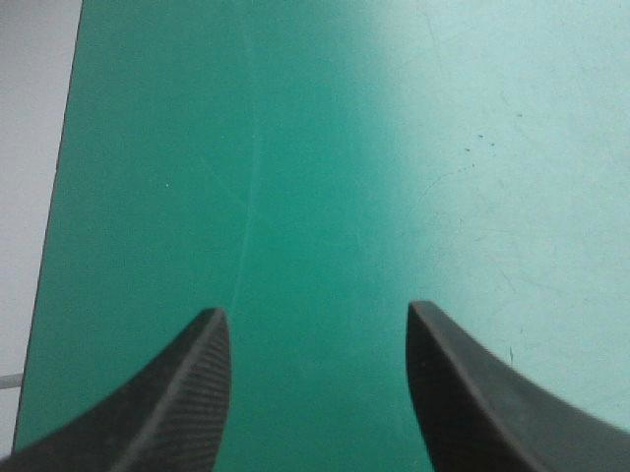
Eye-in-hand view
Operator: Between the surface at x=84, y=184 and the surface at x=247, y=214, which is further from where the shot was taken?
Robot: Of the surface at x=247, y=214 and the surface at x=84, y=184, the one with the larger depth is the surface at x=84, y=184.
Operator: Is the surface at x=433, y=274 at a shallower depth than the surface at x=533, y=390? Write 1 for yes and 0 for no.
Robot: 0
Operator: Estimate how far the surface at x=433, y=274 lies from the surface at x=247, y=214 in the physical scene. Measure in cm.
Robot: The actual distance between the surface at x=247, y=214 and the surface at x=433, y=274 is close to 14.4 centimeters.
